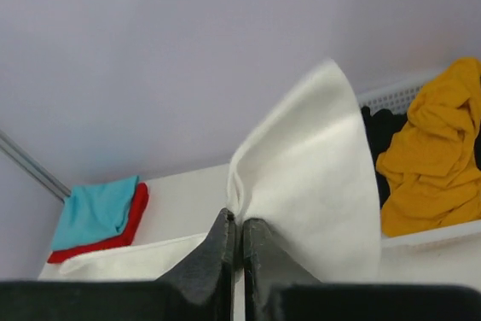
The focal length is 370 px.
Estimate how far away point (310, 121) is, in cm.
14.0
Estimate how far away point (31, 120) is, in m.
0.903
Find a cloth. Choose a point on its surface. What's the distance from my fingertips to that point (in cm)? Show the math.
Where the fingertips would meet: pixel (240, 218), depth: about 14.9 cm
Cloth: pixel (300, 185), depth: about 14.0 cm
Ahead = object depth - fingertip depth = 14.0 - 14.9 = -0.9 cm
Right of the fingertips: about 2.3 cm
Down from the fingertips: about -1.3 cm
Straight-line distance = sqrt(ahead^2 + right^2 + down^2) = sqrt((-0.9)^2 + 2.3^2 + (-1.3)^2) = 2.8 cm
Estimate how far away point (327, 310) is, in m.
0.032
